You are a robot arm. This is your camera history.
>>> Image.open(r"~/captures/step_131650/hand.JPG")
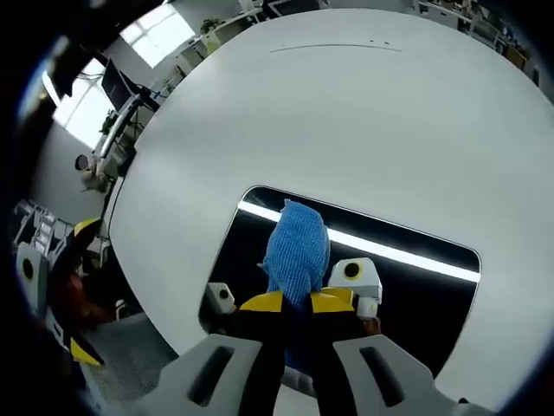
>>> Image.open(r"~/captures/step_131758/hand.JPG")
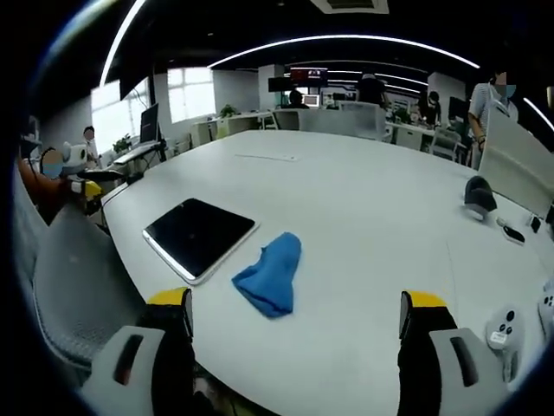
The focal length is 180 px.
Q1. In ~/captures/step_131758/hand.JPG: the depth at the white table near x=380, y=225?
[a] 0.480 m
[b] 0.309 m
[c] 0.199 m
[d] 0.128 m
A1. [b]

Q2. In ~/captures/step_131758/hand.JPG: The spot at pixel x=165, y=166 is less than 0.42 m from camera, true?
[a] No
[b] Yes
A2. [a]

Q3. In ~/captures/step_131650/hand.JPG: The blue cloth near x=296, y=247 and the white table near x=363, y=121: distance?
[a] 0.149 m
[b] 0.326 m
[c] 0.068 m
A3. [a]

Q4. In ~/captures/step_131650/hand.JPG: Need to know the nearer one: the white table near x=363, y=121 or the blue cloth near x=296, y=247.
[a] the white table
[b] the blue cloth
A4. [b]

